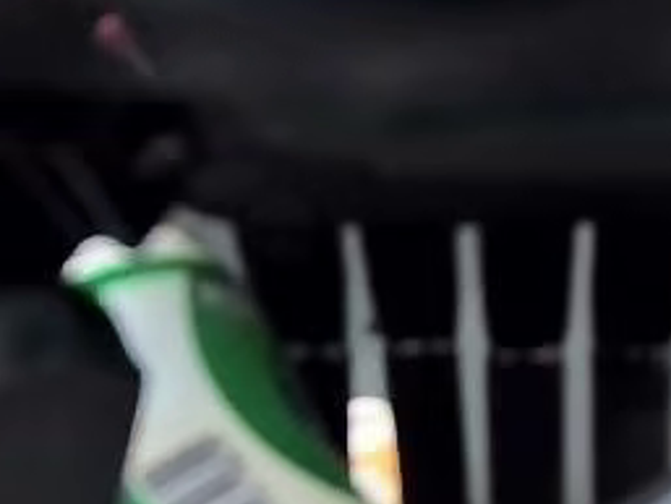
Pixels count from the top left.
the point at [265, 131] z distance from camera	7 centimetres
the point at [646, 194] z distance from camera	7 centimetres
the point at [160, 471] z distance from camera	10 centimetres
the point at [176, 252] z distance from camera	11 centimetres
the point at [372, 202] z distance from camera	8 centimetres
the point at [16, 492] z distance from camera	7 centimetres
